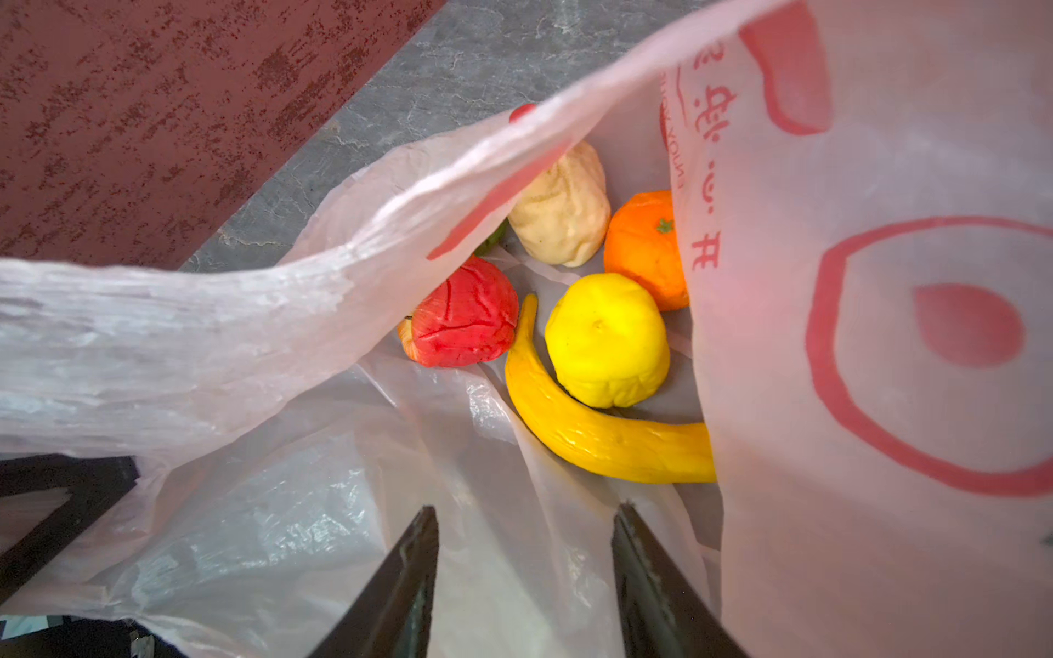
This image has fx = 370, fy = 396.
Operator: Looking at the picture, what's the actual width of the yellow fruit at pixel 605,332? Report lengths in centimeters.
Robot: 5.7 centimeters
Operator: Work out how far the yellow fruit at pixel 605,332 is from the camera's viewpoint. Report lengths in centimeters.
Robot: 17.7 centimeters
